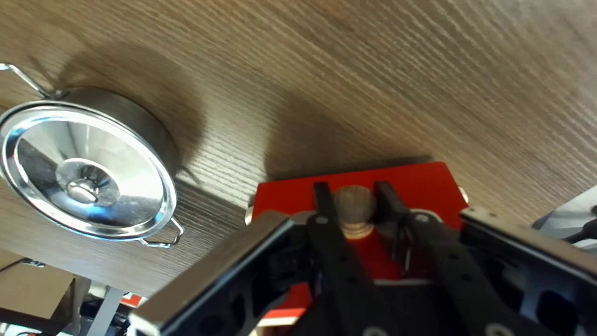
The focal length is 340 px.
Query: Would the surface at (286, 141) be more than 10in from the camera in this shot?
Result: No
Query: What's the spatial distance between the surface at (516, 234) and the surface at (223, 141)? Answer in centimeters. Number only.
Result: 16.0
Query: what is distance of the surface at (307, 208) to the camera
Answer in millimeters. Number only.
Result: 190
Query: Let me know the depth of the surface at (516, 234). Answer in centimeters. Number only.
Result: 11.5
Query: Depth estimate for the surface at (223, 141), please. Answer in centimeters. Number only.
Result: 21.3
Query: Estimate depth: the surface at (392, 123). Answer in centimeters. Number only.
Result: 19.8
